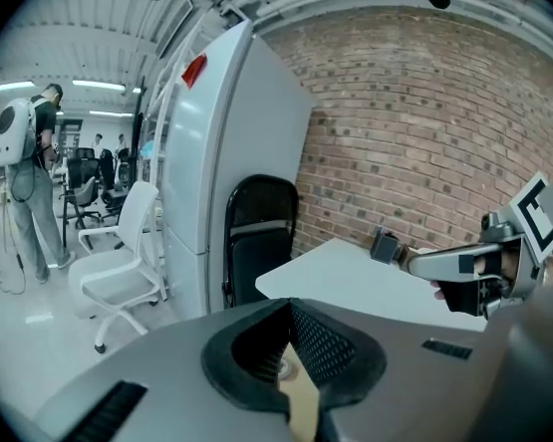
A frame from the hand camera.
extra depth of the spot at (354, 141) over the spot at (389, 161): 0.093 meters.
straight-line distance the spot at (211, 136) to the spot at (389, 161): 0.766 meters.
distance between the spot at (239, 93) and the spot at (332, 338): 0.620 meters.
